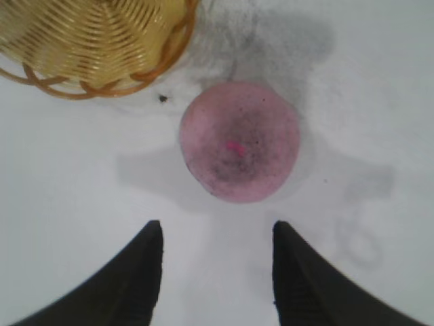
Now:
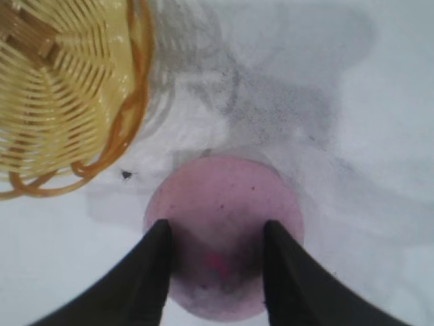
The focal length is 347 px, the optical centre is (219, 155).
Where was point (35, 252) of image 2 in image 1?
[77, 169]
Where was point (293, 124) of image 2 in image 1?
[298, 58]
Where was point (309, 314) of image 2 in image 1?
on the gripper
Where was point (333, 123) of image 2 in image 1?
[328, 57]
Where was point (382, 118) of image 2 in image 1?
[364, 54]
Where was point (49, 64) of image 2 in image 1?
[109, 1]
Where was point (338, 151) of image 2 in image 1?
[330, 80]
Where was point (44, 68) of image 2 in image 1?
[104, 4]
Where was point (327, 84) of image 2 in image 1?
[324, 26]
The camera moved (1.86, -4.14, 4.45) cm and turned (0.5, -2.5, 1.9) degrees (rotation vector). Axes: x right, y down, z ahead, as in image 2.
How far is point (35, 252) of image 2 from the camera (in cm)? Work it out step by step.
Same point in image 1: (77, 169)
Lens distortion: small
With the camera's turn undone = (77, 169) rotated by (-0.5, 2.5, -1.9) degrees = (95, 176)
Shift in y = 176 - 252 = -76 px
Pixels from centre = 176 - 155 = 21 px
Depth = (focal length * move down - pixels from centre * move ahead) / shift = (347 * (-4.14) - 21 * 4.45) / (-76) = (-1436.58 - 93.45) / (-76) = -1530.03 / (-76) = 20.1 cm
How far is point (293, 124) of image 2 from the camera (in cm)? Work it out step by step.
Same point in image 1: (298, 58)
Lens distortion: small
With the camera's turn undone = (298, 58) rotated by (-0.5, 2.5, -1.9) degrees = (311, 57)
Shift in y = 57 - 124 = -67 px
Pixels from centre = 57 - 155 = -98 px
Depth = (focal length * move down - pixels from centre * move ahead) / shift = (347 * (-4.14) - (-98) * 4.45) / (-67) = (-1436.58 - (-436.1)) / (-67) = -1000.48 / (-67) = 14.9 cm
